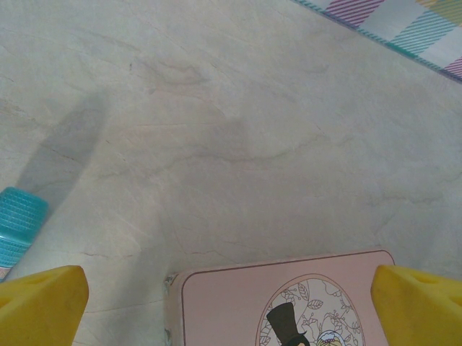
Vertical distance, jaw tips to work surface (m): 0.230
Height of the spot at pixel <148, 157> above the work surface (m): 0.000
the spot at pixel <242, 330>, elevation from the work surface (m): 0.085
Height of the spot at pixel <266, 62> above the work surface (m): 0.000
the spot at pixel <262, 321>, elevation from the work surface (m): 0.085
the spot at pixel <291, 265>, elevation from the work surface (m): 0.085
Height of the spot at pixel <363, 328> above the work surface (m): 0.085
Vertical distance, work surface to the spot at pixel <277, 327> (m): 0.086
